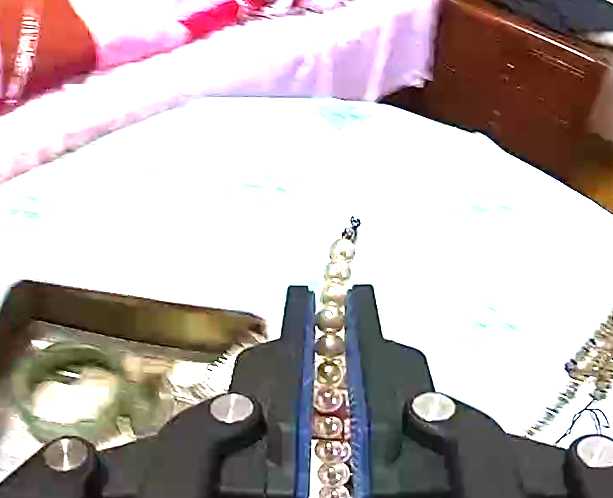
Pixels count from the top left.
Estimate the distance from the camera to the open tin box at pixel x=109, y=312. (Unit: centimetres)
28.4
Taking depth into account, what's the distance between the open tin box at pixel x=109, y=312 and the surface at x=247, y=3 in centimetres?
95.7
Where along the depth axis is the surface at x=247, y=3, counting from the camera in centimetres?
106.1
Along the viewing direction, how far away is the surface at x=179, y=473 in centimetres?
6.9
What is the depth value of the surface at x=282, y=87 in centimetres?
107.0
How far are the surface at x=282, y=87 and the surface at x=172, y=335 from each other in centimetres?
86.2
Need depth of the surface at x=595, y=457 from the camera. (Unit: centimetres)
6.7
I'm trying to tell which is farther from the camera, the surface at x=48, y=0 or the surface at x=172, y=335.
surface at x=48, y=0
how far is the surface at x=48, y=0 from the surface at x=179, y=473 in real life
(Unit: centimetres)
94.2
